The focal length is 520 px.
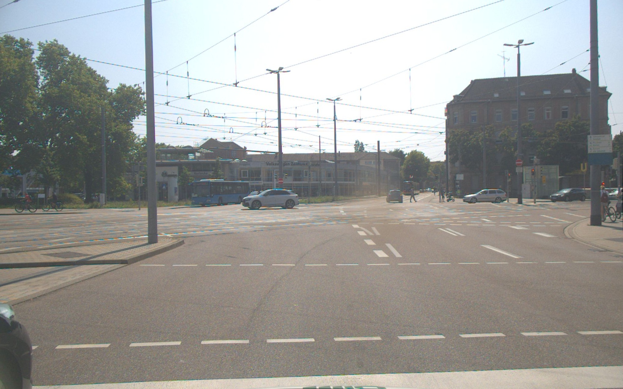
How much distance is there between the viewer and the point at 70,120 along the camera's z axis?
210ft

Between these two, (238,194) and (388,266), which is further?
(238,194)

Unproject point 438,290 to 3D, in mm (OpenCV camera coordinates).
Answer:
(1941, 1507, 8328)

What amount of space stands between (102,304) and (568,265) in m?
9.44

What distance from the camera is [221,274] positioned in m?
9.84

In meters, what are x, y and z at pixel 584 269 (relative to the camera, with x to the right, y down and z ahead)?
(5.53, 1.54, 10.83)

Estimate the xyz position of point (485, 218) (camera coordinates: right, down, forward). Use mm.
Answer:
(8611, 1349, 26749)

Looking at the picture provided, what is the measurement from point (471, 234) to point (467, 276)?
9612 millimetres

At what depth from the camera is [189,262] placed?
37.6ft

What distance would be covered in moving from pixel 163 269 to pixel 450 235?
445 inches

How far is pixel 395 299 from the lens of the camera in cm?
762

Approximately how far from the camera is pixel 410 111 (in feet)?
95.9

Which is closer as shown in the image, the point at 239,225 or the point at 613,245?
the point at 613,245

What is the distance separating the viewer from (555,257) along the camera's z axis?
12.9 metres

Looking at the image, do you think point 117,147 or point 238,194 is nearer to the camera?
point 238,194

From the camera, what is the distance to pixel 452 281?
9132 millimetres

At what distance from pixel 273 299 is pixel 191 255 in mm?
5633

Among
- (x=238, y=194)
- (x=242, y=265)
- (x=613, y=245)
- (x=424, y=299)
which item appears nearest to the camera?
(x=424, y=299)

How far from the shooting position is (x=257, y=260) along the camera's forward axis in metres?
11.9

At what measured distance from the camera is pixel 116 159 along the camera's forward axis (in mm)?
71692

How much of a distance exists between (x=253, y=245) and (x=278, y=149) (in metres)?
41.2

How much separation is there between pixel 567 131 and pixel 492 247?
70066mm

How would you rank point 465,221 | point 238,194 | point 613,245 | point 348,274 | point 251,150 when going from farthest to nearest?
point 238,194 → point 251,150 → point 465,221 → point 613,245 → point 348,274
